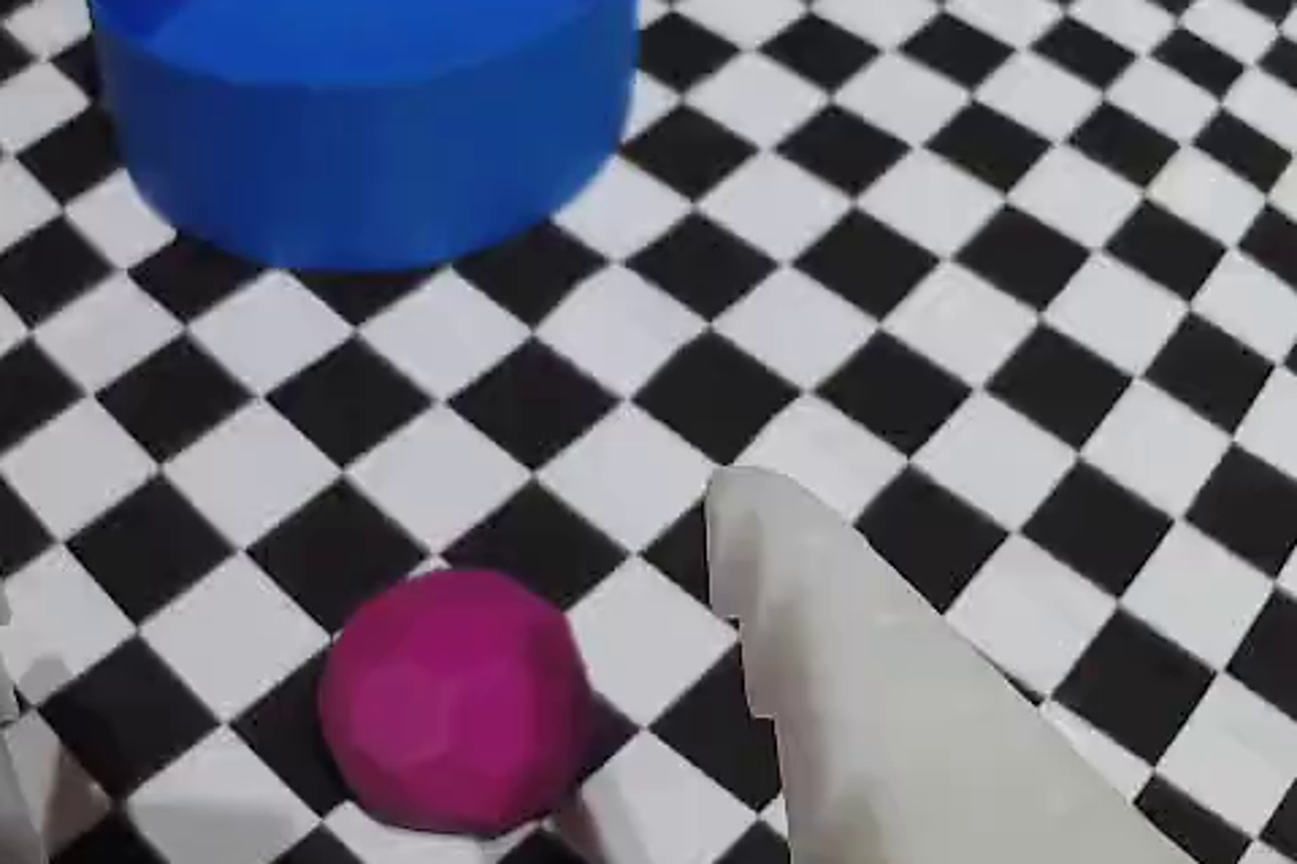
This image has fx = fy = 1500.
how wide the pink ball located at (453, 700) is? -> 3.2 cm
